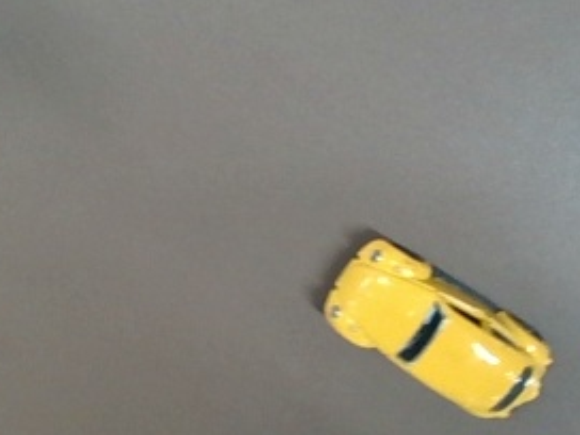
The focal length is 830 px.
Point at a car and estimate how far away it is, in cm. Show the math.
Location: (395, 305)
Endpoints: (340, 273), (538, 390)
Span in pixels = sqrt((538 - 340)^2 + (390 - 273)^2) = 230 px
Real span: about 10.3 cm
Depth = focal length * real span / span in pixels = 830 * 10.3 / 230 = 37.2 cm
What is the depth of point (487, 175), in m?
0.372
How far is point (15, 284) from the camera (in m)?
0.388
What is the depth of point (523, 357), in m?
0.357
